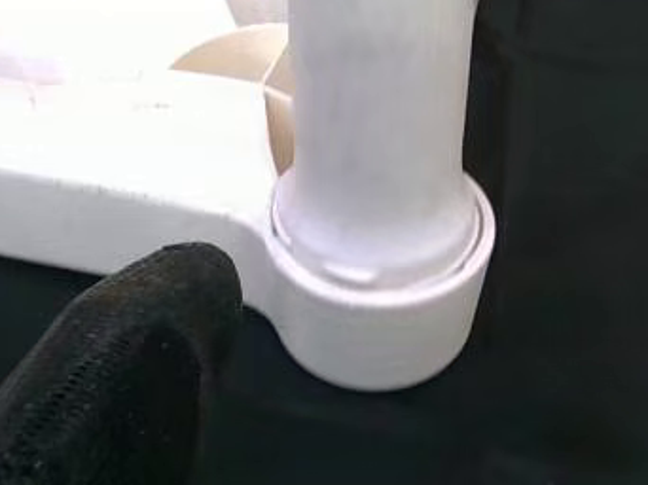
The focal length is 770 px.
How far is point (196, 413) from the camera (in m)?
0.084
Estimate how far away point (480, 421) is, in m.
0.200
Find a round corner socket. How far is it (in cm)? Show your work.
Position in the image: (360, 338)
Endpoints: (275, 325), (486, 271)
Span in the image = sqrt((486 - 275)^2 + (325 - 271)^2) = 218 px
True span ≈ 5.6 cm
Depth = focal length * true span / span in the image = 770 * 5.6 / 218 = 19.8 cm
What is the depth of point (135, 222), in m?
0.193
